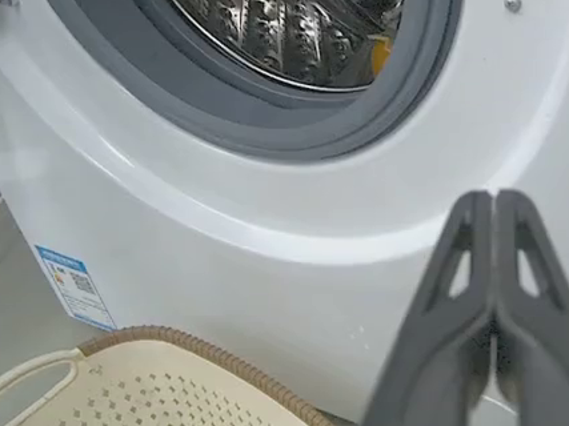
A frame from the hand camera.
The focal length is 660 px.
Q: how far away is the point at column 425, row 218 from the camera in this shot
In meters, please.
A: It's 0.443 m away.
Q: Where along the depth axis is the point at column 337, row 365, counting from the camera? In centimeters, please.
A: Close to 59.0 cm.
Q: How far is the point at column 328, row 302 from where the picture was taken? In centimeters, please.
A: Roughly 53.7 cm.
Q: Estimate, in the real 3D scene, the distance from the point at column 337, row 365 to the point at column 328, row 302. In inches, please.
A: Around 3.2 in, point to point.
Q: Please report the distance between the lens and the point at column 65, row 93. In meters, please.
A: Close to 0.598 m.
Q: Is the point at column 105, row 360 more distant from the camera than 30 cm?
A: Yes.
